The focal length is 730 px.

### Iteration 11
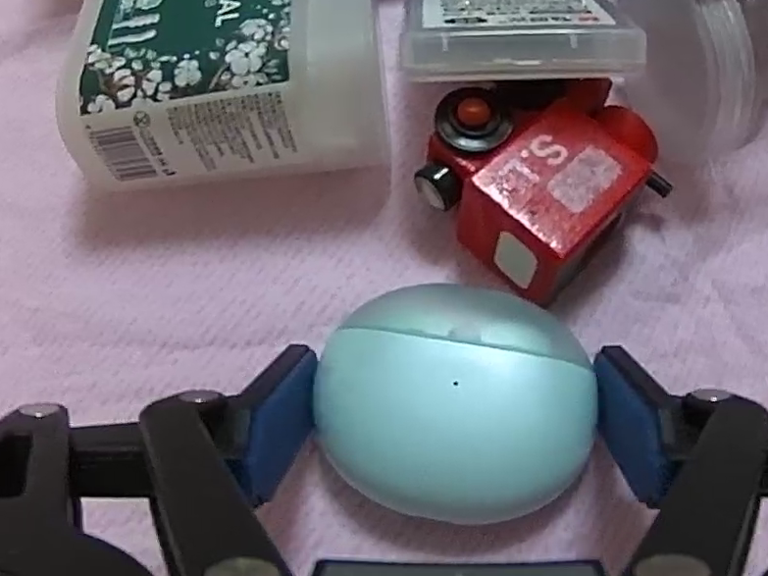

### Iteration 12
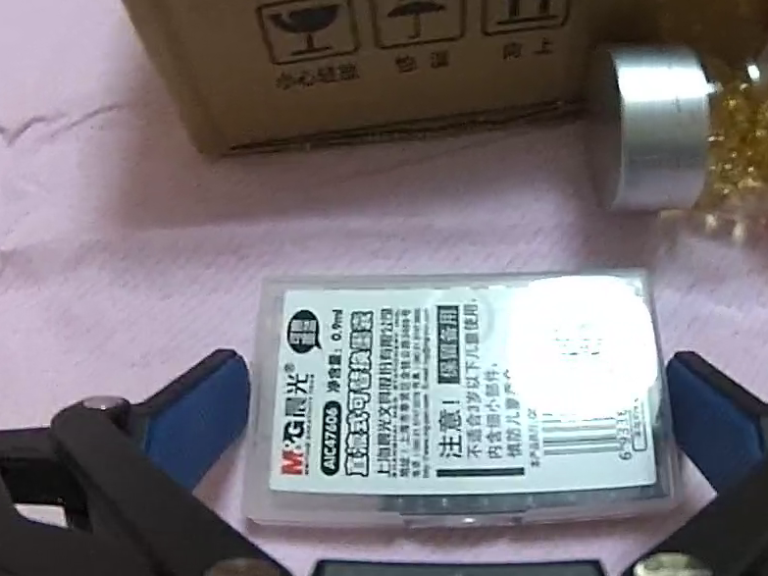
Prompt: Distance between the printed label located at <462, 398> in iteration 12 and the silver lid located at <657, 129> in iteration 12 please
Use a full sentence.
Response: The segment joining the printed label located at <462, 398> in iteration 12 and the silver lid located at <657, 129> in iteration 12 has a length of 7 cm.

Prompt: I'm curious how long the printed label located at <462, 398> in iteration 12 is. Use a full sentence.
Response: The object referred to as the printed label located at <462, 398> in iteration 12 is roughly 8 cm long.

